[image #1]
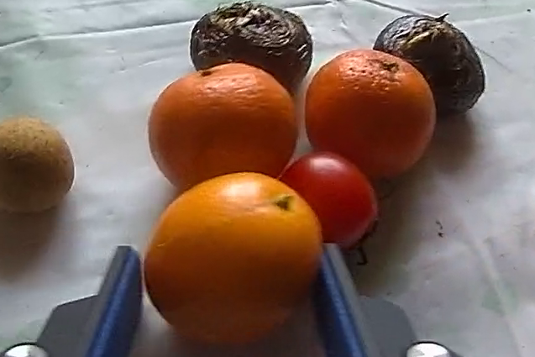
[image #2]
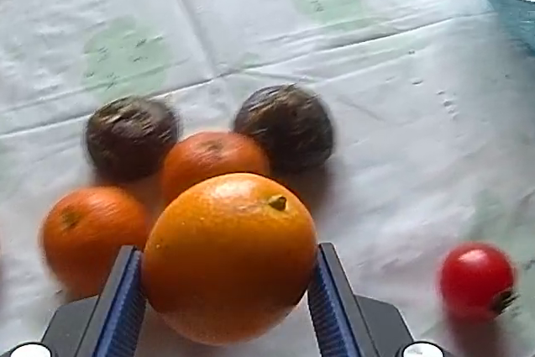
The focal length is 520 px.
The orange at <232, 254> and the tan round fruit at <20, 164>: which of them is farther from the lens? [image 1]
That would be the tan round fruit.
